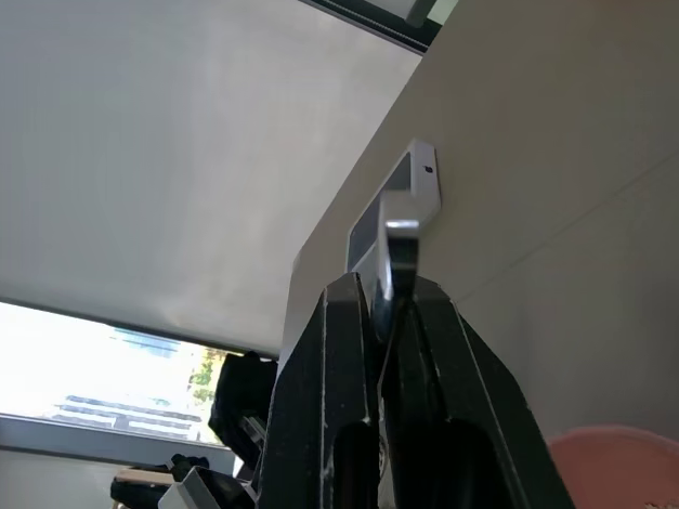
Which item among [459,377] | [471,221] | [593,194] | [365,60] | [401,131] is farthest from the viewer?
[365,60]

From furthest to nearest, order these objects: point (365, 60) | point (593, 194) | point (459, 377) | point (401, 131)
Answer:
point (365, 60) → point (401, 131) → point (593, 194) → point (459, 377)

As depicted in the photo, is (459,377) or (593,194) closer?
(459,377)

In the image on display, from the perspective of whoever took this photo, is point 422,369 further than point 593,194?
No

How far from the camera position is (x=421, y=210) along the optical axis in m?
0.43

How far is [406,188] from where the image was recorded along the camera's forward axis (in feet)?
1.47

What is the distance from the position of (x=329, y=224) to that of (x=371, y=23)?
1.167 feet

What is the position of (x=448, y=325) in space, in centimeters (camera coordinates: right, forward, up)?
(1.8, 7.1, -1.2)

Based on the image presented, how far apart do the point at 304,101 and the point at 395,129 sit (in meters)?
0.36

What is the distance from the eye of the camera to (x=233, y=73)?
2.849ft

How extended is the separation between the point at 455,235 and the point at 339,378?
1.150ft

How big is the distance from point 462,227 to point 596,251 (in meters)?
0.14

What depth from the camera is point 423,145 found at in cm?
47.1

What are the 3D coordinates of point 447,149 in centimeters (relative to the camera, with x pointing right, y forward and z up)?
(11.4, 45.2, 11.0)

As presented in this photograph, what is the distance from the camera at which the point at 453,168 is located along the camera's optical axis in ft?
1.41

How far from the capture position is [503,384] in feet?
0.21

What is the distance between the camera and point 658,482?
0.544 ft

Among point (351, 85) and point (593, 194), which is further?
point (351, 85)

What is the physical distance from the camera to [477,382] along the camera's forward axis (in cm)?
6.2

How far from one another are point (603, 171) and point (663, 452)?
0.17 meters

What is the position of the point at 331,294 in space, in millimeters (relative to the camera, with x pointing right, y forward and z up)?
(-1, 81, -7)

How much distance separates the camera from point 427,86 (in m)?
0.55

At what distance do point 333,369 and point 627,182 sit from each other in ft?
0.82
